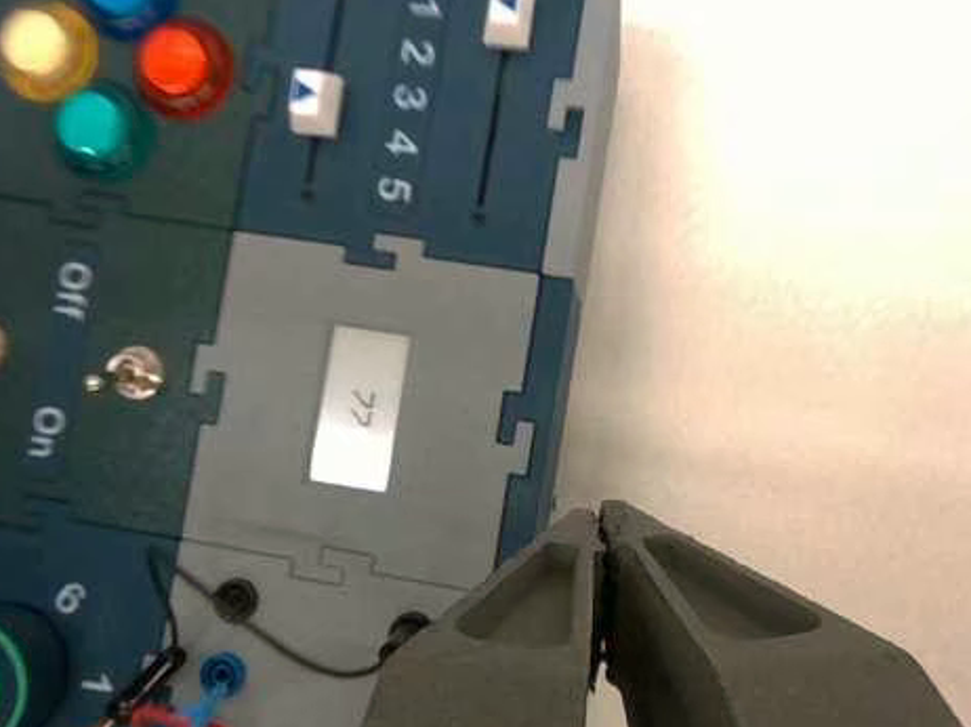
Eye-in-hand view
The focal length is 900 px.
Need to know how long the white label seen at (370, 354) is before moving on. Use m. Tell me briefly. Along its longest axis, the white label seen at (370, 354) measures 0.048 meters.
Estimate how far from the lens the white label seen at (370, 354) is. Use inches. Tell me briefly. The white label seen at (370, 354) is at a depth of 10.9 inches.
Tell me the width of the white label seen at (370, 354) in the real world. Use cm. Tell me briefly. For the white label seen at (370, 354), the width is 2.4 centimeters.
